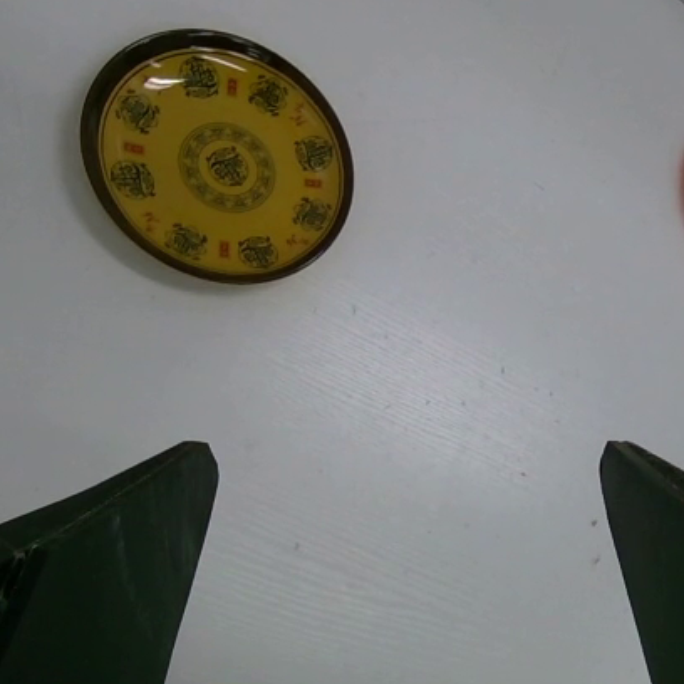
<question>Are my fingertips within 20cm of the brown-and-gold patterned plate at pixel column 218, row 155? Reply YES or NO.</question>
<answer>NO</answer>
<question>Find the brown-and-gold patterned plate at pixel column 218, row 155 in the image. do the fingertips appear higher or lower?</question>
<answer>lower</answer>
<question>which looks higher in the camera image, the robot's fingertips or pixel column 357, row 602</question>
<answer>the robot's fingertips</answer>
